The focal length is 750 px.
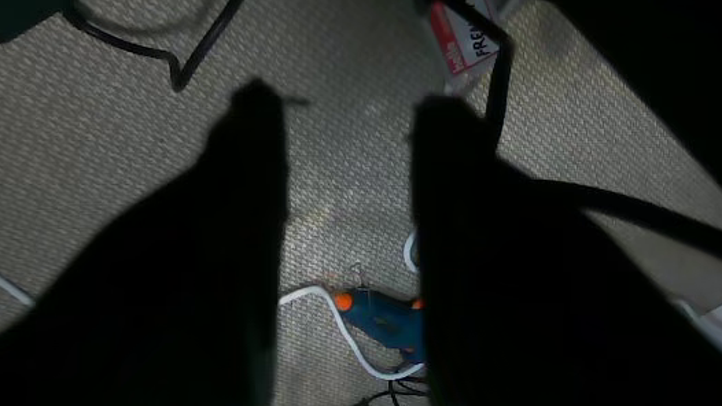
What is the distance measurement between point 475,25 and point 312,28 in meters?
0.14

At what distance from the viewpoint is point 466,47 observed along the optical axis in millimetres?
676

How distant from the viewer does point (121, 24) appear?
1.983ft

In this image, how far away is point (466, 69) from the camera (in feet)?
2.25

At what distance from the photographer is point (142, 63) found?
2.051 feet

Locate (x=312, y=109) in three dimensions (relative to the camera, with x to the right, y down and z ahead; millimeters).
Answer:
(-45, -87, 690)

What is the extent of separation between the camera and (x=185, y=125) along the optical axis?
26.34 inches

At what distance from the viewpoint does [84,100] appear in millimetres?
630

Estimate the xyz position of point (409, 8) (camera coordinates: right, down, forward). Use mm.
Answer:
(42, -170, 654)

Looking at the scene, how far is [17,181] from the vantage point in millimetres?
660

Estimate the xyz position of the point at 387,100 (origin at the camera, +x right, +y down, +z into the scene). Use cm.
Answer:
(2.5, -9.6, 70.4)

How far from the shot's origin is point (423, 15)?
2.163ft

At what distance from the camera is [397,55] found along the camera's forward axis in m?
0.68
